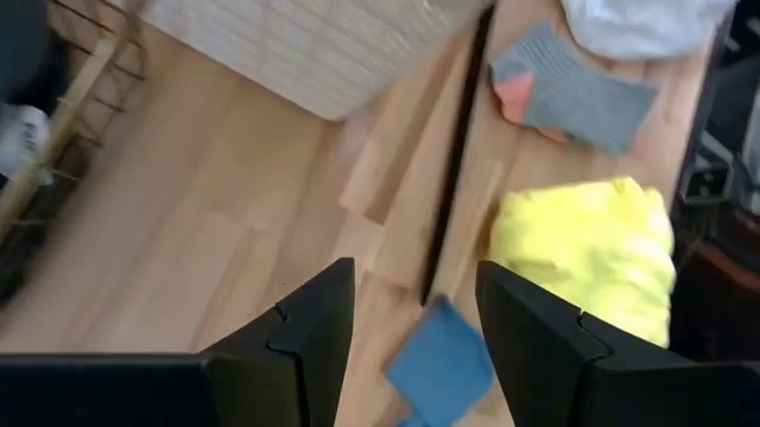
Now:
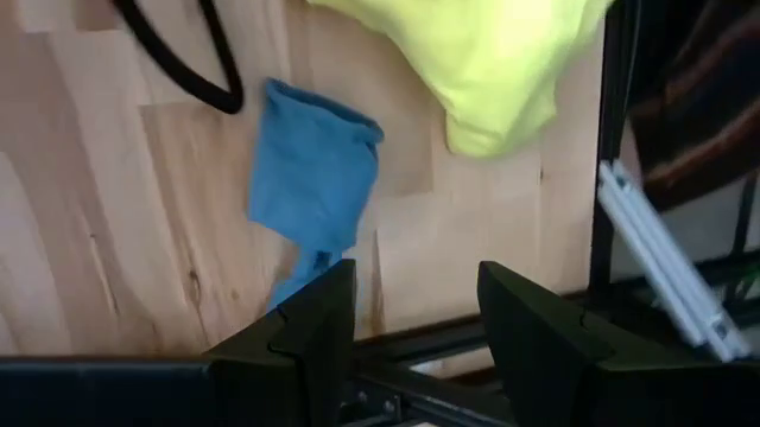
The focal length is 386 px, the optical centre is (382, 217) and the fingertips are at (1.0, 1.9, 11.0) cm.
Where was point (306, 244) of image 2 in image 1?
[427, 417]
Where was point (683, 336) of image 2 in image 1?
out of view
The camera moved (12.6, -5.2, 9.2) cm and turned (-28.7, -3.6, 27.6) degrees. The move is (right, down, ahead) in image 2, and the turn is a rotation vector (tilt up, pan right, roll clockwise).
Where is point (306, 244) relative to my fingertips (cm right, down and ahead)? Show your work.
Match in image 1: (427, 417)
Lens distortion: small
Without the rotation = (427, 417) rotated by (28.7, 3.6, -27.6) degrees = (482, 172)
Disparity in x = 482 - 306 = 176 px
Pixels from centre = 482 - 382 = 100 px
Depth = (focal length * move right - pixels from centre * move ahead) / disparity = (386 * 12.6 - 100 * 9.2) / 176 = (4863.6 - 920) / 176 = 3943.6 / 176 = 22.4 cm
Right of the camera = (x - centre x) * depth / focal length = (306 - 382) * 22.4 / 386 = -4.4 cm
Down from the camera = (y - centre y) * depth / focal length = (244 - 217) * 22.4 / 386 = 1.6 cm
Offset = (right, down, depth) - fingertips = (-4.4, 1.6, 22.4) - (1.0, 1.9, 11.0) = (-5.4, -0.3, 11.4) cm
If I closed now, would that point be between the fingertips? no
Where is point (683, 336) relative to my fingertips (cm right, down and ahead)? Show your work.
Match in image 1: out of view, so can't triangulate
Estimated depth ≈ 26.8 cm
Right of the camera ≈ 21.2 cm
Down from the camera ≈ 8.4 cm
Offset = (right, down, depth) - fingertips = (21.2, 8.4, 26.8) - (1.0, 1.9, 11.0) = (20.2, 6.5, 15.8) cm
If I closed now, would that point be between the fingertips? no
